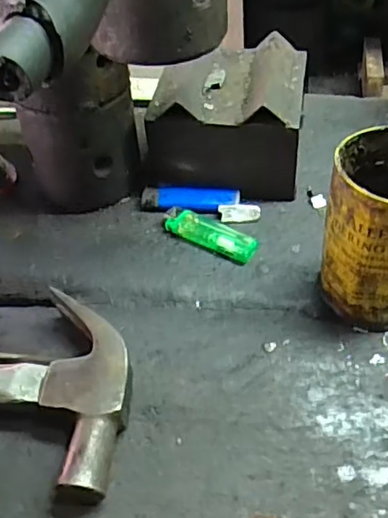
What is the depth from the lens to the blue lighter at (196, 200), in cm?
48.1
